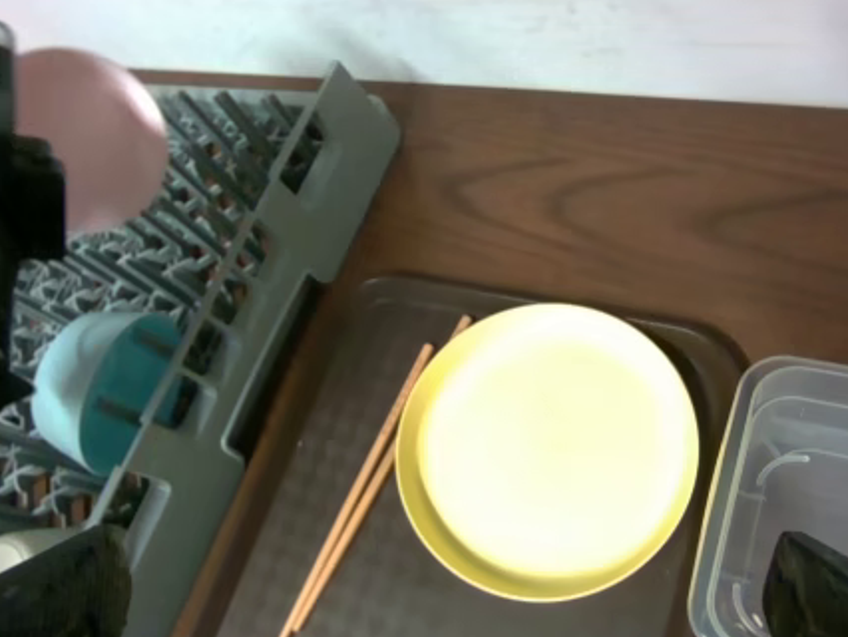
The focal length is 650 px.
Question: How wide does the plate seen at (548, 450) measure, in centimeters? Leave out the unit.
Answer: 18.5

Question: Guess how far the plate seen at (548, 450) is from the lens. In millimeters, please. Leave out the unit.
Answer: 409

